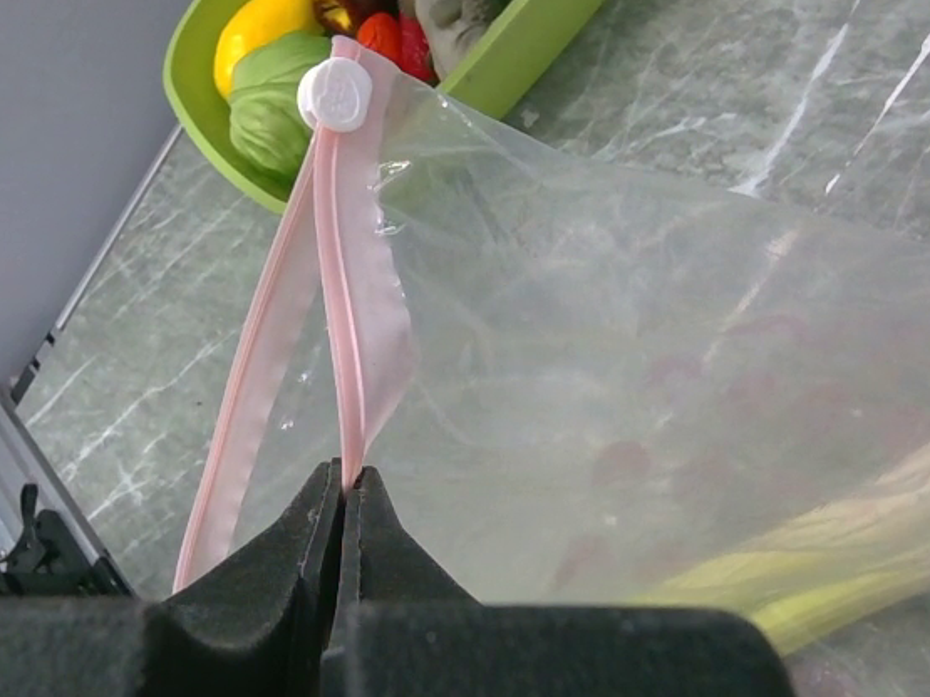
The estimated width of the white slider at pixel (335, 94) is 0.017 m.
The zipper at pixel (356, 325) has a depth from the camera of 0.153 m.
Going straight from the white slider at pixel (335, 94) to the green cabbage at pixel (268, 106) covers 0.342 m.
